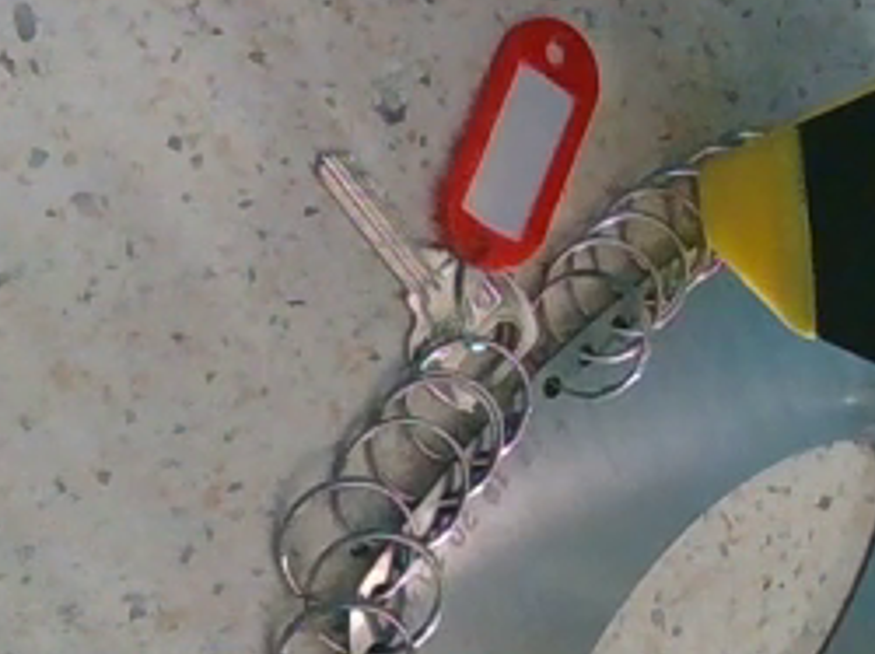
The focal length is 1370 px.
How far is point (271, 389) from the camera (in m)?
0.22
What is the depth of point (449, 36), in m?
0.24
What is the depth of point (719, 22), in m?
0.28
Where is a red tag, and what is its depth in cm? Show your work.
Pixel: (512, 166)
Opposite edges: (474, 264), (566, 22)
Apparent span = sqrt((566 - 474)^2 + (264 - 22)^2) = 259 px
Actual span ≈ 4.8 cm
Distance = focal length * actual span / apparent span = 1370 * 4.8 / 259 = 25.4 cm
